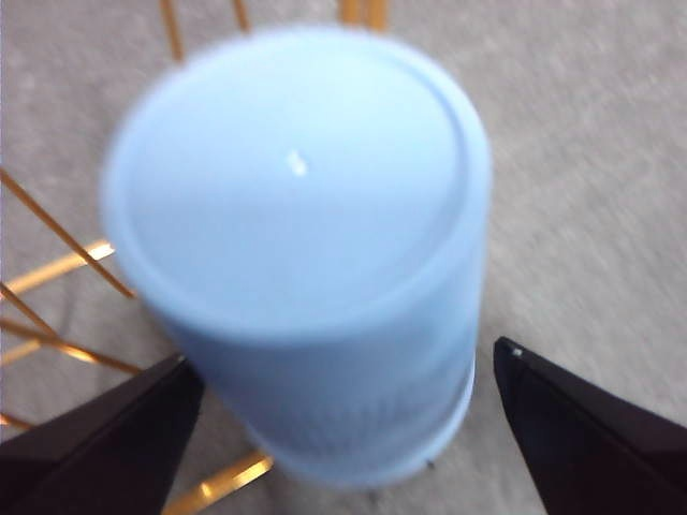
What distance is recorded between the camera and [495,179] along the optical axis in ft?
0.86

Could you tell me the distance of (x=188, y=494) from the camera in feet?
0.61

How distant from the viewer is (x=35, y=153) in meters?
0.27

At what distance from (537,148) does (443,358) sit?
0.668 feet

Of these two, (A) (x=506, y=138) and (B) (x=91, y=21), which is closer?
(A) (x=506, y=138)

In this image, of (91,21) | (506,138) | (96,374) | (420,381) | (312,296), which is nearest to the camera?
(312,296)

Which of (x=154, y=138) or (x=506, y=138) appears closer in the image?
(x=154, y=138)

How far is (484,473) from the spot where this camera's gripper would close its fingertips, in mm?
96

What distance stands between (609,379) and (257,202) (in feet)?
0.61

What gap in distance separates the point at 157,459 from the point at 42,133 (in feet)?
0.82

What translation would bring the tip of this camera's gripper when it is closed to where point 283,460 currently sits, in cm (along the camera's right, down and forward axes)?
(-1.9, 3.0, 0.4)

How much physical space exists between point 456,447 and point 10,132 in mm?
295

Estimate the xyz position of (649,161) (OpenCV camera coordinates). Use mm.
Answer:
(163, -53, 267)

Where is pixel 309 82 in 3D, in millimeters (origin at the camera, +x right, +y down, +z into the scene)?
(-8, -35, 97)

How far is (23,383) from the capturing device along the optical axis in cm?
21.1

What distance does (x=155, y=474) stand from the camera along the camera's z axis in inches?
4.07

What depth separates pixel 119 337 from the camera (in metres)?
0.22

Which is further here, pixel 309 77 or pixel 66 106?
pixel 66 106

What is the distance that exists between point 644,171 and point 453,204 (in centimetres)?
23.0

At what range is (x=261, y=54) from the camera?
0.329 ft

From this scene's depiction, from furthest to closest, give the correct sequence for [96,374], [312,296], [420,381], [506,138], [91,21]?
[91,21]
[506,138]
[96,374]
[420,381]
[312,296]

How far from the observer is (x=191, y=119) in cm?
9.2

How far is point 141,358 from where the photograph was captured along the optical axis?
21.6cm

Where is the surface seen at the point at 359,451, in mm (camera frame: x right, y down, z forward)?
(2, 49, 123)

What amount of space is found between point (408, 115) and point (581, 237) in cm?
18.4

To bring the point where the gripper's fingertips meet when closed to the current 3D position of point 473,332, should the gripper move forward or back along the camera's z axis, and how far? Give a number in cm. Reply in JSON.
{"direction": "forward", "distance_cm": 3.3}

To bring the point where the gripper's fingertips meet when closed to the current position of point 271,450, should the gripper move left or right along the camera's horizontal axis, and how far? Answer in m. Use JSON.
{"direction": "left", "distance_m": 0.022}
